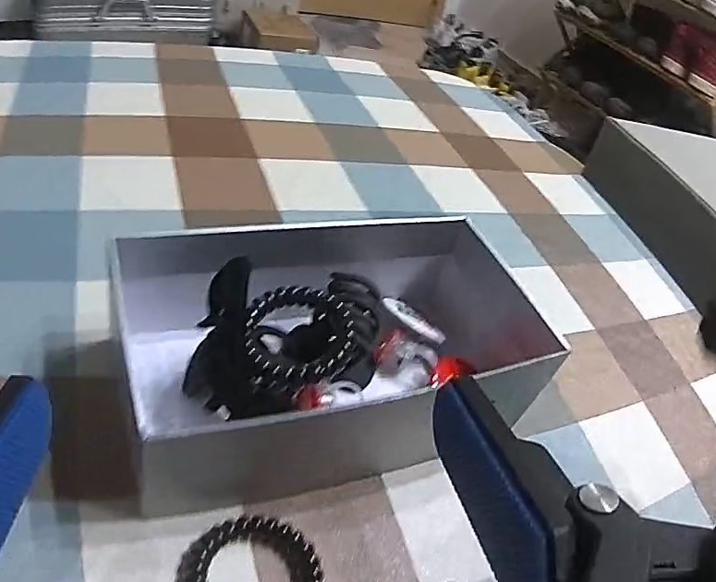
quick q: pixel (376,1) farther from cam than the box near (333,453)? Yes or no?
Yes.

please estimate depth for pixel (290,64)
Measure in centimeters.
56.2 cm.

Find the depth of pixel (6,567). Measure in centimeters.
16.0 cm.

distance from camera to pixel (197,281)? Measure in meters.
0.247 m.

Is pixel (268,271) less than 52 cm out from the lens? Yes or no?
Yes.

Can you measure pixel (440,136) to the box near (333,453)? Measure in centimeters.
38.4 cm.

